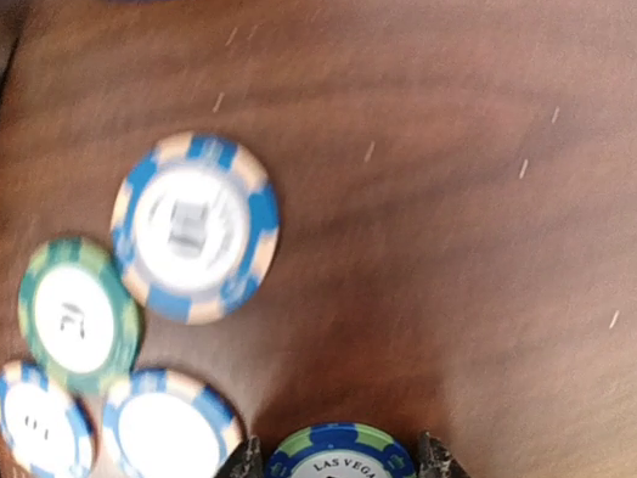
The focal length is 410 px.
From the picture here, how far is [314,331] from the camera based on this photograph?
9.1 centimetres

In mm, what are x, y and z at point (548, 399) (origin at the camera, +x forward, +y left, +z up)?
(90, -59, -42)

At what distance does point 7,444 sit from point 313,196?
0.130 meters

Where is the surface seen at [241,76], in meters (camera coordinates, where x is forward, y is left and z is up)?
(0.089, 0.018, 0.037)

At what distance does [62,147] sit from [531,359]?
0.429 ft

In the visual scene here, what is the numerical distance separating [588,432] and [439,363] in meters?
0.054

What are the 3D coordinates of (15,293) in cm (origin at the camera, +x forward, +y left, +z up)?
(9.5, 8.7, -1.5)

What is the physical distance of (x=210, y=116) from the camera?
0.090 m

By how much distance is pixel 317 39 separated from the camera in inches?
3.43

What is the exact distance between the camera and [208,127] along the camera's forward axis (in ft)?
0.294

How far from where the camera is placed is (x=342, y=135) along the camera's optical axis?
8.8cm

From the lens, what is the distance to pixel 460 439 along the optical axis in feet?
0.300

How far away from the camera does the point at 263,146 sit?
89 mm

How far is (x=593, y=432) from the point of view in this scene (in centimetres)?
8.9

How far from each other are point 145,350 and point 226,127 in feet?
0.188

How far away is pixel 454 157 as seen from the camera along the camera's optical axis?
0.287 feet

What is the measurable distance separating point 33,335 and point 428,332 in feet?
0.341
